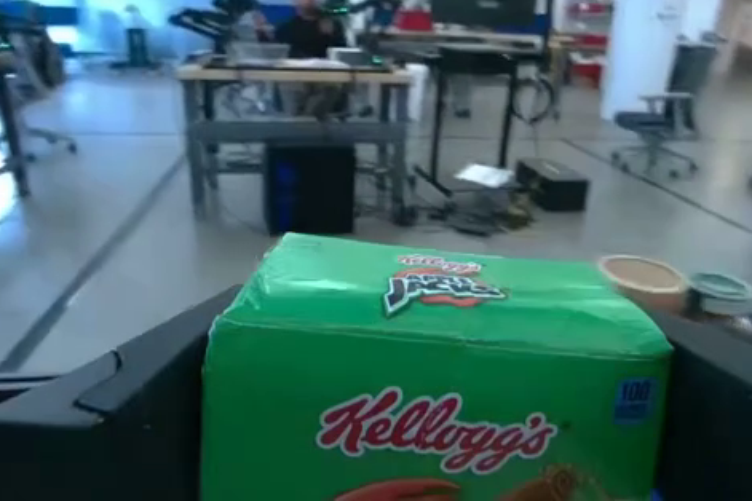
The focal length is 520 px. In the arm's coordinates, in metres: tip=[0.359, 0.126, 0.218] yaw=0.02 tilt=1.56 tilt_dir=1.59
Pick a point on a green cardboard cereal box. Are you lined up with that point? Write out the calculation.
Green cardboard cereal box: pixel (430, 375)
Where the gripper would land if it went straight down: (424, 308)
Offset right in the image: about -0.004 m
Offset up in the image: about -0.033 m
Image right, in the arm's axes = (cos(yaw), sin(yaw)) = (cos(0.02), sin(0.02)) = (1.000, 0.020)
Image up, in the arm's axes = (-sin(yaw), cos(yaw)) = (-0.020, 1.000)
Move = offset right * image right + offset up * image up = -0.004 * (1.000, 0.020) + (-0.033) * (-0.020, 1.000) = (-0.003, -0.033) m
Target = tip + move = (0.359, 0.126) + (-0.003, -0.033) = (0.356, 0.093) m
Length of the move = sqrt((-0.003)^2 + (-0.033)^2) = 0.033 m
Lined up (within 0.02 m)? 0.033 >= 0.02, so no
